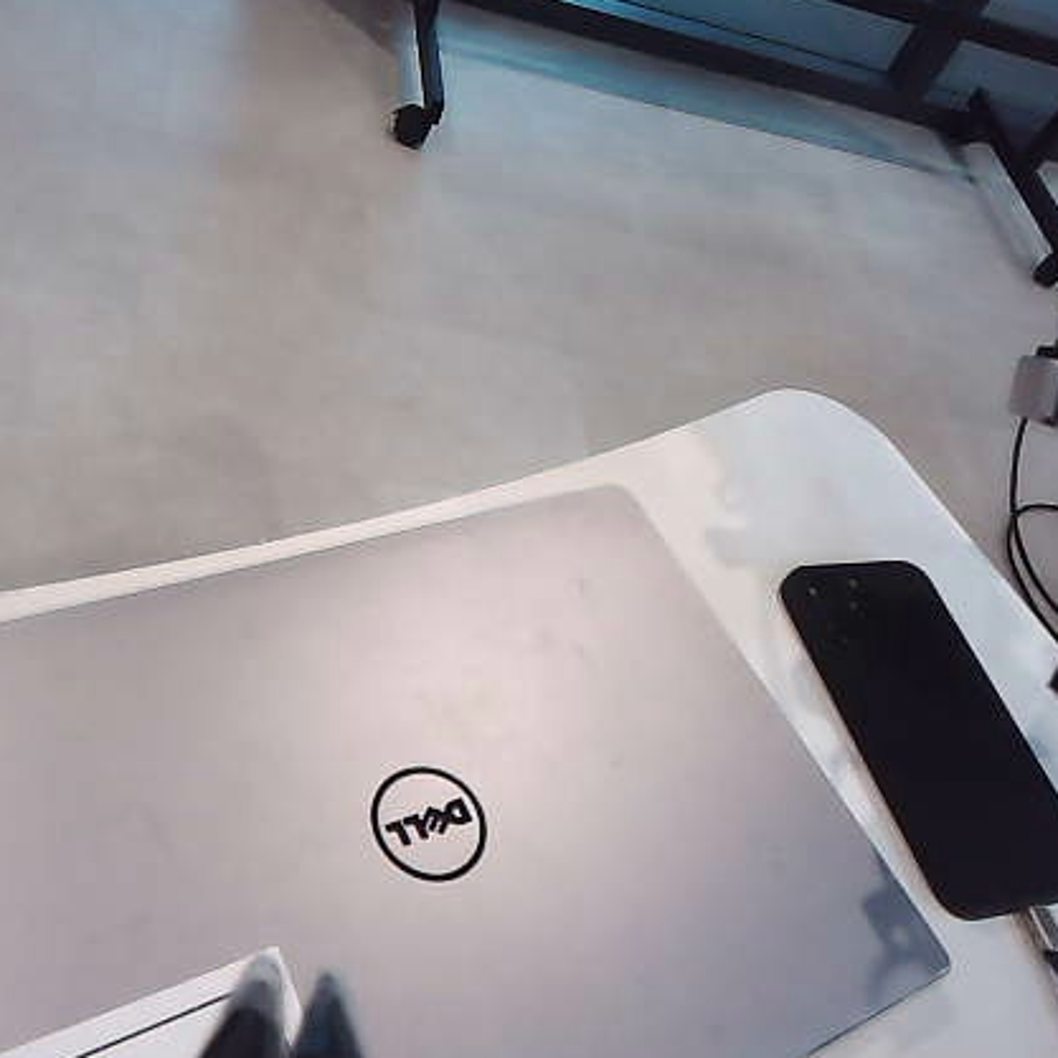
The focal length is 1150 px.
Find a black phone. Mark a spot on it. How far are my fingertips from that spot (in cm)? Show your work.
Where the fingertips would meet: at (289, 1023), depth: about 9.5 cm
Black phone: at (937, 737), depth: about 48.4 cm
Forward = object depth - fingertip depth = 48.4 - 9.5 = 38.9 cm
Right of the fingertips: about 23.3 cm
Down from the fingertips: about 3.6 cm
Total distance = sqrt(forward^2 + right^2 + down^2) = sqrt(38.9^2 + 23.3^2 + 3.6^2) = 45.5 cm
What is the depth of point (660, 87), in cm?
222.4
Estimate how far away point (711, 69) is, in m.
2.297
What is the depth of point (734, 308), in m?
1.856
